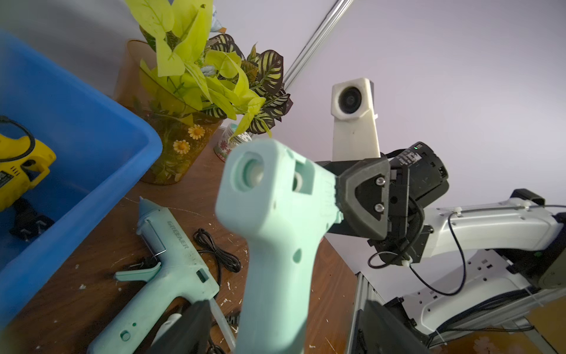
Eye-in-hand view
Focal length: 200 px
Would a 4 inches advance of the TCP along its approach vector fall short of the storage box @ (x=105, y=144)?
yes
how far ahead along the gripper direction is the mint glue gun @ (x=179, y=277)
I need it in inches.
4.5
What's the lateral misalignment of the storage box relative to the jaws (inches)?
left: 8.8
Is the mint glue gun @ (x=179, y=277) located at the right of the gripper, in this picture?
no
